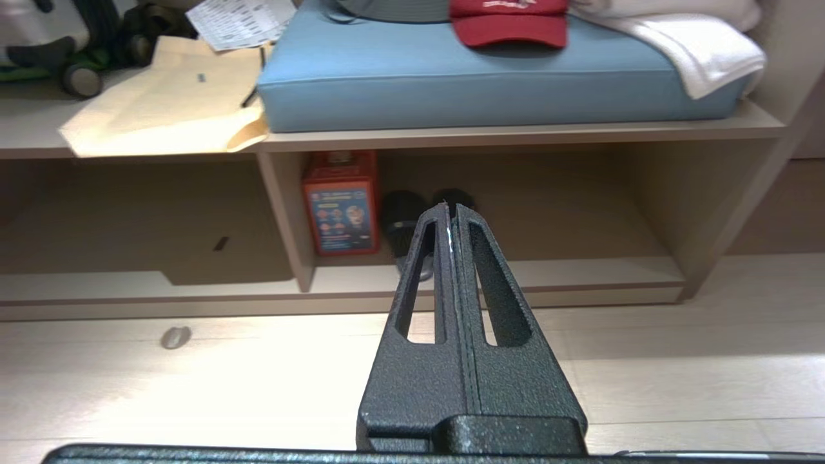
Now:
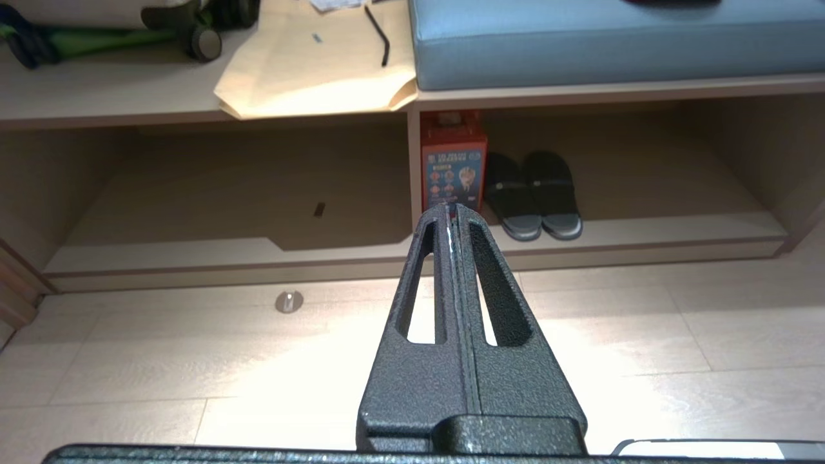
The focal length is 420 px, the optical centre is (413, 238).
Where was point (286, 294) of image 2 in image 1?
[174, 329]
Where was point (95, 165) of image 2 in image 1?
[5, 194]
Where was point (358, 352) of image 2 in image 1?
[229, 393]
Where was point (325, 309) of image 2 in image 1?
[210, 345]
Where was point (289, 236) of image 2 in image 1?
[181, 271]
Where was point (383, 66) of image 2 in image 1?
[241, 107]
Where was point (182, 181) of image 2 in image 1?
[94, 212]
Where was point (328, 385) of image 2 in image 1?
[189, 427]
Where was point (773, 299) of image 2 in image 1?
[669, 347]
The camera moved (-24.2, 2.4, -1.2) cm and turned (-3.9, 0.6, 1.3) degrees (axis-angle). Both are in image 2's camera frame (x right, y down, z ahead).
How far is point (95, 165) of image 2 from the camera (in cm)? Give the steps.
In image 1: (5, 194)
Lens distortion: small
With the camera's turn undone = (5, 194) rotated by (3.9, -0.6, -1.3) degrees = (-9, 174)
Parallax in x = -9 − 95 = -104 px
Pixels from centre = -9 − 413 = -422 px
Depth = (focal length × move right − pixels from centre × move ahead) / parallax = (420 × (-24.2) − (-422) × (-1.2)) / (-104) = (-10164 − 506.4) / (-104) = -10670.4 / (-104) = 102.6 cm
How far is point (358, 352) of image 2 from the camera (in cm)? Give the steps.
In image 1: (229, 393)
Lens distortion: small
With the camera's turn undone = (229, 393) rotated by (3.9, -0.6, -1.3) degrees = (231, 366)
Parallax in x = 231 − 358 = -127 px
Pixels from centre = 231 − 413 = -182 px
Depth = (focal length × move right − pixels from centre × move ahead) / parallax = (420 × (-24.2) − (-182) × (-1.2)) / (-127) = (-10164 − 218.4) / (-127) = -10382.4 / (-127) = 81.8 cm
